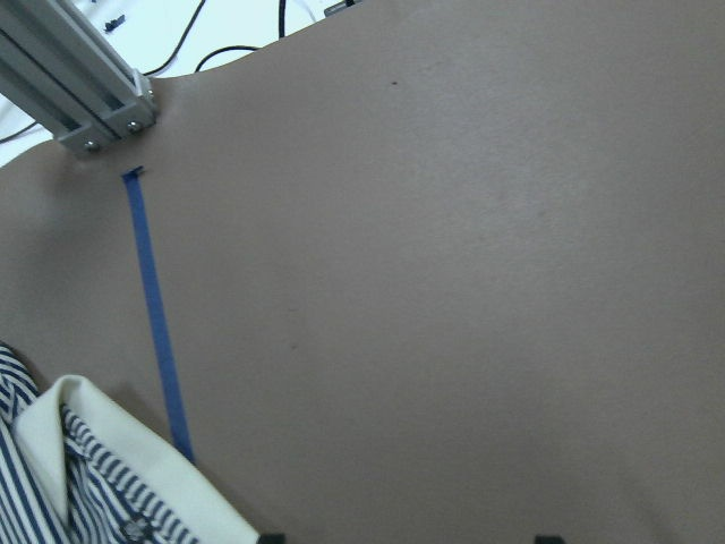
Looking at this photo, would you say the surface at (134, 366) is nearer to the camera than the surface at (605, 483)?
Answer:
no
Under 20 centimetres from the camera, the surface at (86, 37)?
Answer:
no
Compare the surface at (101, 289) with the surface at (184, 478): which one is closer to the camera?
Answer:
the surface at (184, 478)
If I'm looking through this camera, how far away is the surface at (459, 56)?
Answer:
32.9 centimetres
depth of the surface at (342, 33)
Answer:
35.8 centimetres
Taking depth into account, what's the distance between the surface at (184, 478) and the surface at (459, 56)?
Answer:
29.1 centimetres
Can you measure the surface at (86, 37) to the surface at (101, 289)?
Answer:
15.0 centimetres
